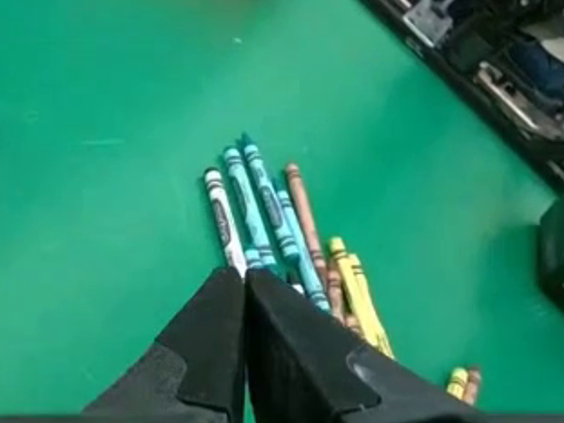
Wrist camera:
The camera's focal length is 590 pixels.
farther one between the point at x=55, y=273 and the point at x=396, y=173: point at x=396, y=173
spatial distance the point at x=396, y=173 to the point at x=8, y=278 (m): 0.353
the point at x=358, y=329 depth value (m): 0.319
the point at x=55, y=273 → the point at x=204, y=4 length (m): 0.307
front-most of the point at x=204, y=4, the point at x=8, y=278: point at x=8, y=278
the point at x=370, y=191 depth (m): 0.450
